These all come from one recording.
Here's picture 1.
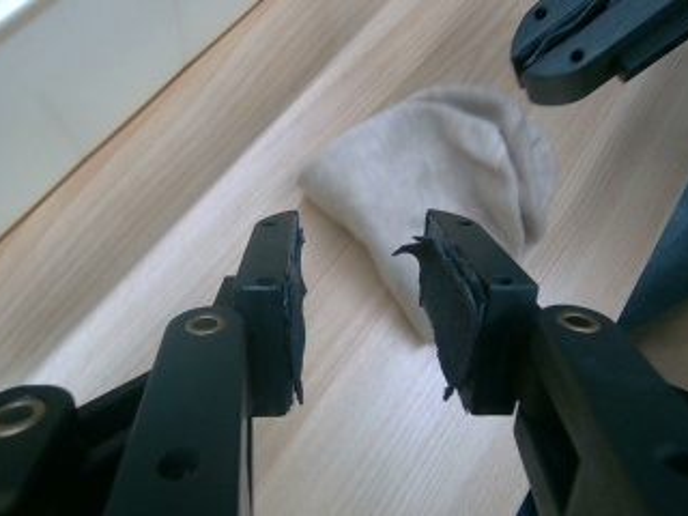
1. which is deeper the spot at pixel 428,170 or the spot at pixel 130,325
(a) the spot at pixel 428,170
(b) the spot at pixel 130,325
(a)
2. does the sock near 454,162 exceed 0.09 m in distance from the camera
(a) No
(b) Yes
(b)
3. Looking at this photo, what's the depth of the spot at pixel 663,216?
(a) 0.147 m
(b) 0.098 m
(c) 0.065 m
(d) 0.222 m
(d)
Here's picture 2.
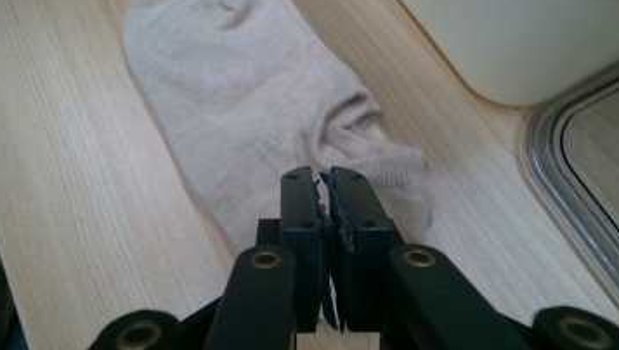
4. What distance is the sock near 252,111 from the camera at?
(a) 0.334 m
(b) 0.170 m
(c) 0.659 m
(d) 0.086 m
(b)
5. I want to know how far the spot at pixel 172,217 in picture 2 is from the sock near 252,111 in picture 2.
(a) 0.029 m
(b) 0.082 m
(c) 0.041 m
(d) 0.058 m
(d)
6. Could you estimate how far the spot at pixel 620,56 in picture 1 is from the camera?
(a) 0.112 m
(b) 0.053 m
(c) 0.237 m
(a)
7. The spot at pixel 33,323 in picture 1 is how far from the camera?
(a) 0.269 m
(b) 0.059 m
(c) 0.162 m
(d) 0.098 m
(c)
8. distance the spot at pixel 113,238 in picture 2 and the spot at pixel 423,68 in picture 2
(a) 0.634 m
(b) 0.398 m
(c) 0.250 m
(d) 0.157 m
(d)
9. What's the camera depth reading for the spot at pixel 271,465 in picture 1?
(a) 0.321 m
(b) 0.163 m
(b)
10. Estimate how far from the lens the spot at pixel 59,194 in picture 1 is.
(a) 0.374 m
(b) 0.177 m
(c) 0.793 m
(b)
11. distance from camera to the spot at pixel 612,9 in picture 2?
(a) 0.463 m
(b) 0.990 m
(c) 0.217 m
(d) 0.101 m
(d)
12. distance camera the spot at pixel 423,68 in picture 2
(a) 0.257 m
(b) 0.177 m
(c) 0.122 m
(b)
